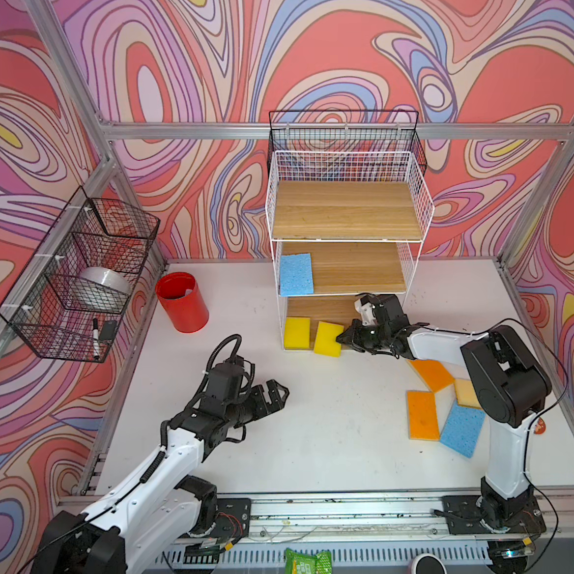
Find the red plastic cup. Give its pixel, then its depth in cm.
(181, 299), 94.0 cm
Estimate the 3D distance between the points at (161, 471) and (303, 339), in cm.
53.0
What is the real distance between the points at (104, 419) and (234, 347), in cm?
47.0
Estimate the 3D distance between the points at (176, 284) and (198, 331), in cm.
15.4
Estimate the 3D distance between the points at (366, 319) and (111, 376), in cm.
70.1
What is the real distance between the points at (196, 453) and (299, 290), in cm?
39.0
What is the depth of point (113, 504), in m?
0.444
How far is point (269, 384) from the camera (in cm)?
77.4
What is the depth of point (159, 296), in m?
0.943
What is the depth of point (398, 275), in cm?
85.1
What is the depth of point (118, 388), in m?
0.978
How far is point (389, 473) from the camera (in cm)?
80.6
